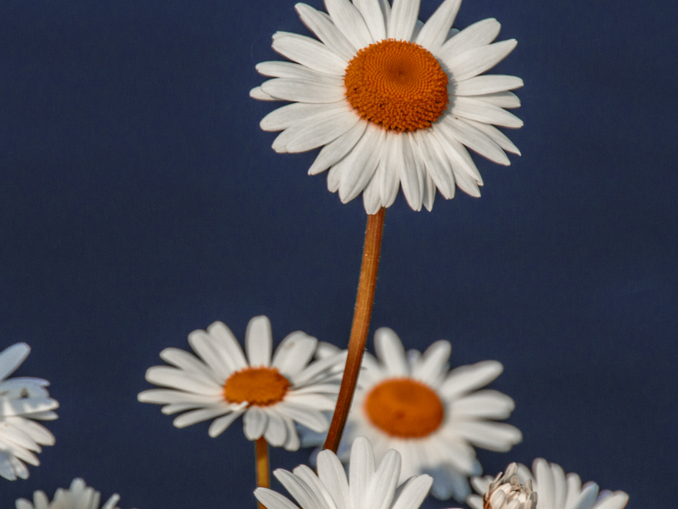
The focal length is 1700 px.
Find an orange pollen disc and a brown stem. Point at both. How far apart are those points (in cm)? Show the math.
Orange pollen disc: at (397, 85), depth ≈ 30.1 cm
Brown stem: at (359, 327), depth ≈ 30.1 cm
Difference in the image plane ≈ 4.3 cm
Depth difference = 30.1 − 30.1 = 0.0 cm
Straight-line distance = √(difference in the image plane² + depth difference²) = √(4.3² + 0.0²) = 4.3 cm
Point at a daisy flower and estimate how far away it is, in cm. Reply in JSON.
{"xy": [391, 95], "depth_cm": 30.1}
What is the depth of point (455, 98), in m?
0.306
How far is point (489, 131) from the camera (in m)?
0.302
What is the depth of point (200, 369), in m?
0.374
